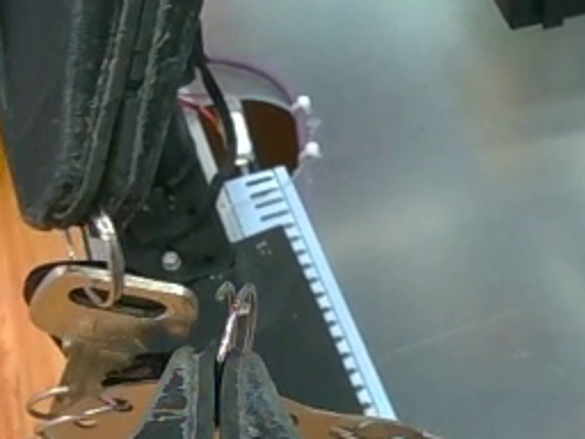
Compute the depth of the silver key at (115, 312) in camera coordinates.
Roughly 15.1 cm
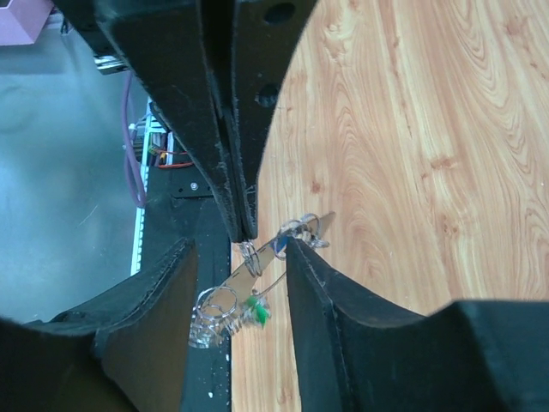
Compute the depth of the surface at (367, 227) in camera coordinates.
Roughly 47.8 cm
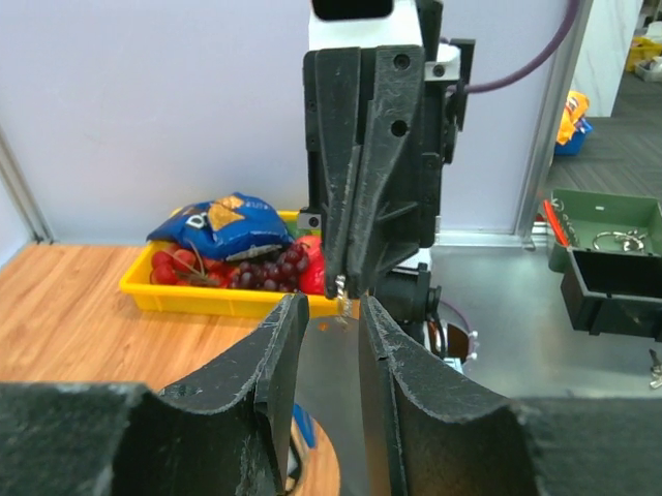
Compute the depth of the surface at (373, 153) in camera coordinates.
Roughly 19.8 cm
